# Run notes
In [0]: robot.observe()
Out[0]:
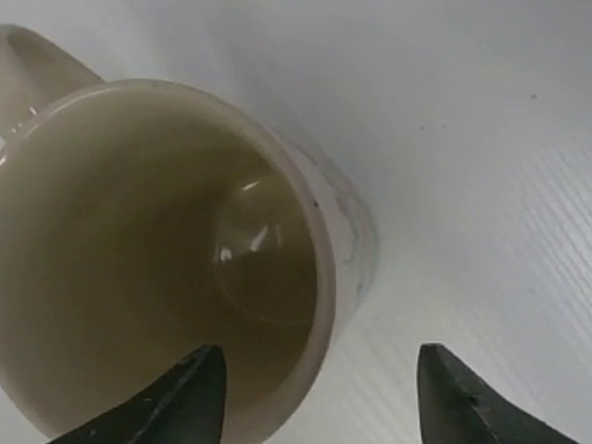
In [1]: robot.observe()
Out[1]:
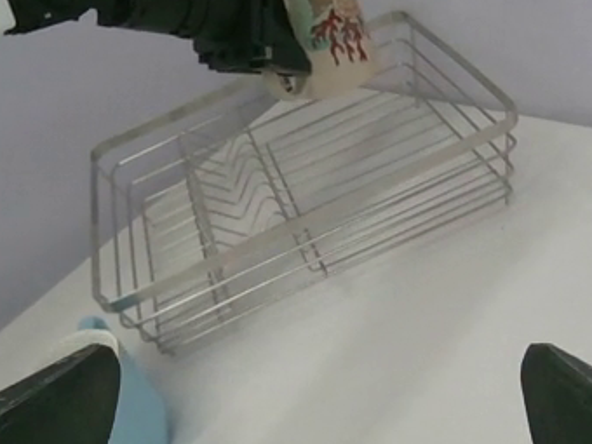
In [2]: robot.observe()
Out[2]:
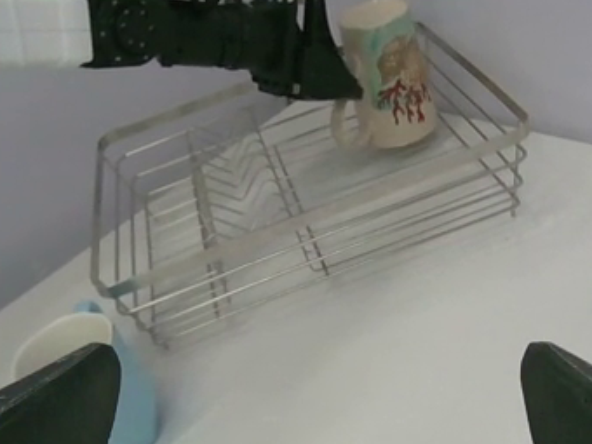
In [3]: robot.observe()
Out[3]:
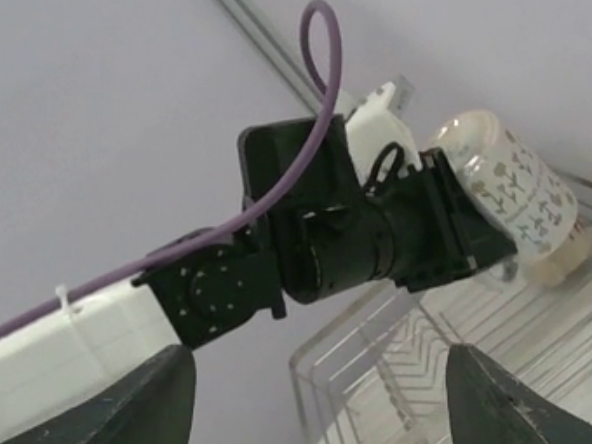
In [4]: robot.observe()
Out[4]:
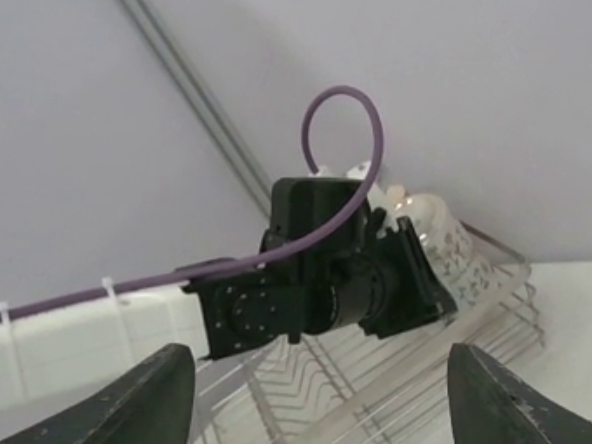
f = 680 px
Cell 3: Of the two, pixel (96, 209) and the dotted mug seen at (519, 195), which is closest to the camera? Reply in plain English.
That's the dotted mug seen at (519, 195).

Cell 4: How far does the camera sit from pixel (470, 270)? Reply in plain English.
Roughly 665mm from the viewpoint.

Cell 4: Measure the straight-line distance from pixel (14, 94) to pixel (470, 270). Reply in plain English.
594mm

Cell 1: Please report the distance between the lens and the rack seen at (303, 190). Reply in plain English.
Looks like 799mm.

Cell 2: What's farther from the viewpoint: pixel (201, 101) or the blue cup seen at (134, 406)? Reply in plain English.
Pixel (201, 101).

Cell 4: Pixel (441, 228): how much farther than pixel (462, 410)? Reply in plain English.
Around 537mm, I think.

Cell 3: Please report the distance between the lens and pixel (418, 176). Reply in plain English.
It's roughly 489mm from the lens.

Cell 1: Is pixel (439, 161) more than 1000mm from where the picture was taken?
no

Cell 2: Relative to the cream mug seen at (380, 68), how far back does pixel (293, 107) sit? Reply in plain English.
Pixel (293, 107) is 287mm farther back.

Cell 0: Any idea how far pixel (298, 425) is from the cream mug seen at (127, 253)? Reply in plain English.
My estimate is 120mm.

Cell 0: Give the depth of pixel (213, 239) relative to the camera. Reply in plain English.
291mm from the camera.

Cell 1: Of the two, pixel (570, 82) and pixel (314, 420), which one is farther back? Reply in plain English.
Pixel (570, 82), by depth.

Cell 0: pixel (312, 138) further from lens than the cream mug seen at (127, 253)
yes

